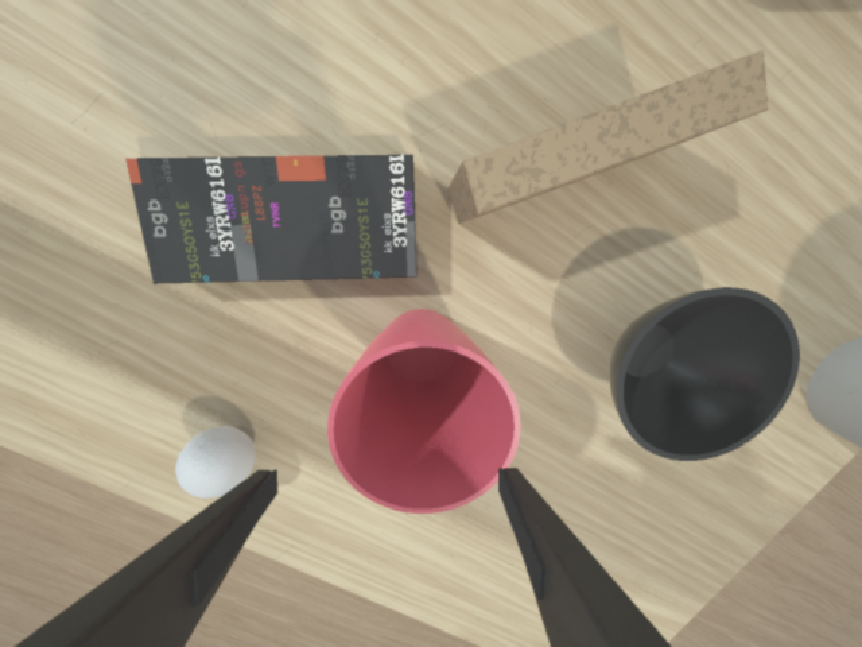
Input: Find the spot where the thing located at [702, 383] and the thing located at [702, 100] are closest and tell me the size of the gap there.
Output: 72 millimeters.
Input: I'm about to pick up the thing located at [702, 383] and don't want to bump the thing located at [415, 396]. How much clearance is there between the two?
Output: 72 millimeters.
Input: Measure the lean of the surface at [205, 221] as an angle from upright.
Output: 90 deg.
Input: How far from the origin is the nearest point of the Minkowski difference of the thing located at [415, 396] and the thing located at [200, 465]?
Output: 99 millimeters.
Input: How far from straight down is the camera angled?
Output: 14 deg.
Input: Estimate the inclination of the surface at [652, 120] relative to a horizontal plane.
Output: 0 deg.
